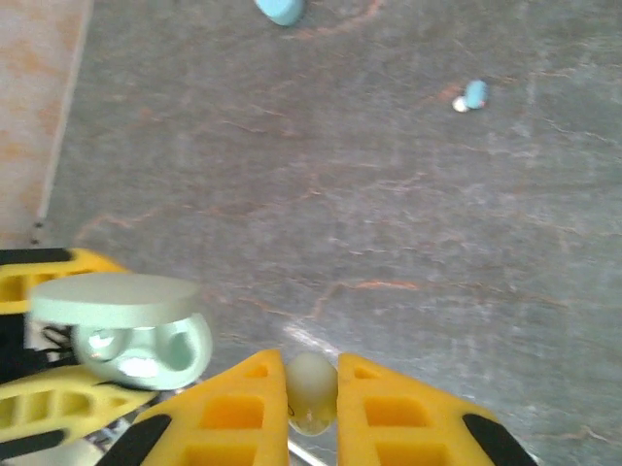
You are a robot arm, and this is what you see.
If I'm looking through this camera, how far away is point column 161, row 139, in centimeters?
47.6
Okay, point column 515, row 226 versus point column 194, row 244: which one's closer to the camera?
point column 515, row 226
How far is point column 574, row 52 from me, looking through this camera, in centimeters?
28.0
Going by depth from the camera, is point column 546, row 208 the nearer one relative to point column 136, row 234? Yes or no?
yes
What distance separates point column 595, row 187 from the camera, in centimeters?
27.2
